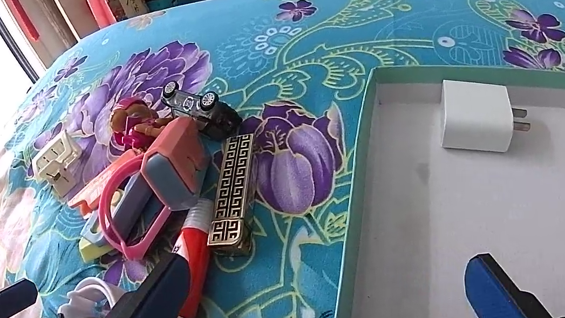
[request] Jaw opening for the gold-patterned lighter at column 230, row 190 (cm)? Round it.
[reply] approximately 2 cm
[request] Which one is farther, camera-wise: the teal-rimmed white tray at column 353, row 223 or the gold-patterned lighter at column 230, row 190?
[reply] the gold-patterned lighter
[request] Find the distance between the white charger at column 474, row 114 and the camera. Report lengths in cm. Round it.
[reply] approximately 17 cm
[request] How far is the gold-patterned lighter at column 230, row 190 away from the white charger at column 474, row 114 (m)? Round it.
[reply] approximately 0.15 m
